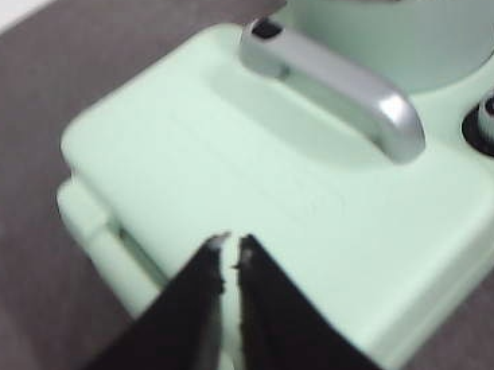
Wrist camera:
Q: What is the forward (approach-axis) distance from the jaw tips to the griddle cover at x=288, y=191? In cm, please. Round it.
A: 21 cm
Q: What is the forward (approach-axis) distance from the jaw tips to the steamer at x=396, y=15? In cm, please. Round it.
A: 27 cm
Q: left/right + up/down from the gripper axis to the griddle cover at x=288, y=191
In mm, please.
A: right: 32 mm; down: 96 mm
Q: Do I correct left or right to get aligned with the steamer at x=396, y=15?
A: right
